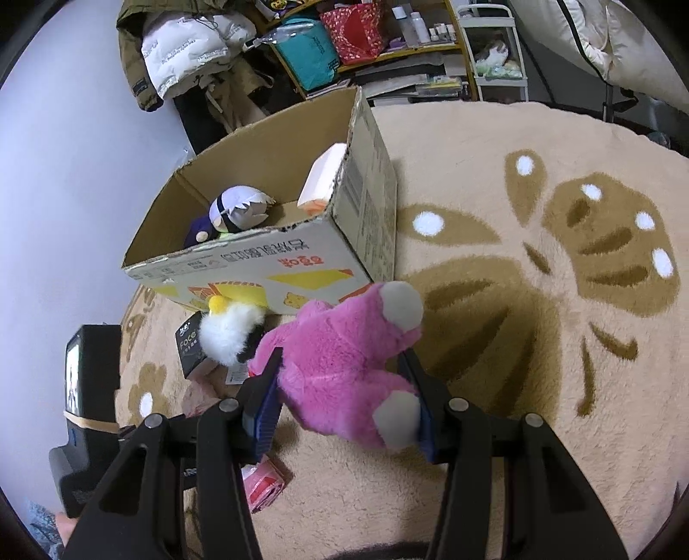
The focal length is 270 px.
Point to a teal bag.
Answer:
(308,47)

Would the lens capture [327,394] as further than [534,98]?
No

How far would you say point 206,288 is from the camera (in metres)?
0.19

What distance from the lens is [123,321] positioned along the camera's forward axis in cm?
40.7

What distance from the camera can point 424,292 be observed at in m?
0.19

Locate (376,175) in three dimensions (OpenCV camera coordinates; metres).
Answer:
(0.023, -0.076, 0.173)

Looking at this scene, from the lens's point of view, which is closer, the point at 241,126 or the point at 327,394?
the point at 327,394

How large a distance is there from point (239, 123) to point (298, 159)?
101.2 centimetres

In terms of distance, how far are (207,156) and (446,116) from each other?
1.048 feet

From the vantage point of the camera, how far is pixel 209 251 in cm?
13.5

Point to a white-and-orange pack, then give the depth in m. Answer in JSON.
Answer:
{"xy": [323, 176], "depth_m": 0.183}

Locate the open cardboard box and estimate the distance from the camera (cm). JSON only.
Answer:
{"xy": [275, 267], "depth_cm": 14.6}

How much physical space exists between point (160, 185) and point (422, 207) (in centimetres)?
126.4

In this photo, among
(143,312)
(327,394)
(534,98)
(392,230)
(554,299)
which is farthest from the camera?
(534,98)

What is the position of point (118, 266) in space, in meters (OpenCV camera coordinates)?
(-1.025, -0.090, 0.882)

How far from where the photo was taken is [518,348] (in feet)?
0.47

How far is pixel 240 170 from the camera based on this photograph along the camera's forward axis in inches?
10.05

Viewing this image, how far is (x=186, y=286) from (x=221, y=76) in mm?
1076

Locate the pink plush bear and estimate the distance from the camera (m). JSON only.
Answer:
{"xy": [344, 366], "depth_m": 0.091}

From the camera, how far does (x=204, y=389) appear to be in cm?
21.3

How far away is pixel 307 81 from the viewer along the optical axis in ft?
2.67

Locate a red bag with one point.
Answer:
(353,30)
